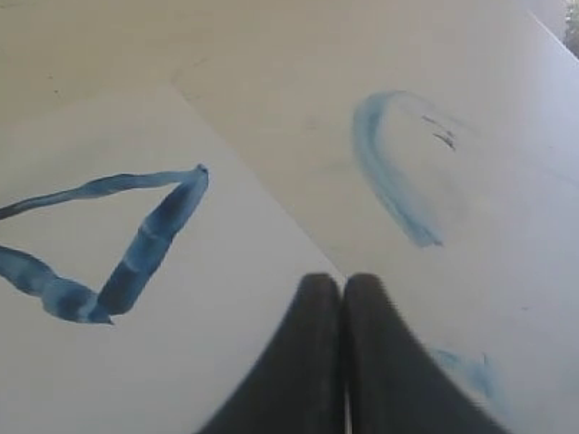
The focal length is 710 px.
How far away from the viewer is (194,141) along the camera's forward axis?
18.01 inches

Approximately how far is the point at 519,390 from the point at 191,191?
21.1 cm

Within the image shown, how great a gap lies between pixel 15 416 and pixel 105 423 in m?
0.04

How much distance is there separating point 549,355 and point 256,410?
25.6 cm

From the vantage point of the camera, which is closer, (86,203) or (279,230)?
(279,230)

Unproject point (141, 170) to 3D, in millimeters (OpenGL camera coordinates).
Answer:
(-90, 29, -438)

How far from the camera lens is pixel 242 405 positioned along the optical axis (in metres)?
0.08

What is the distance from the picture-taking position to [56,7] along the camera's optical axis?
2.115 ft

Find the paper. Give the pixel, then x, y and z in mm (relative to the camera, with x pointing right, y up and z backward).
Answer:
[43,403], at (-103, -77, -317)

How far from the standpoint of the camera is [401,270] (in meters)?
0.35

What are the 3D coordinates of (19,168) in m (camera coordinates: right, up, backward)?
(-0.167, 0.031, -0.451)

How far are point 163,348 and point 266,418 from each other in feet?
0.86

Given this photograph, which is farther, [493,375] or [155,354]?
[155,354]

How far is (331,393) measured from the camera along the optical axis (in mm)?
91

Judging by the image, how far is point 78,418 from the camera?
309mm

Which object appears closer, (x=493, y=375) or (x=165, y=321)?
(x=493, y=375)

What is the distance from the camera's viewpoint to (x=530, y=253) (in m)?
0.35

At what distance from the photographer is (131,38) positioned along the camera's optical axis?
0.58 metres
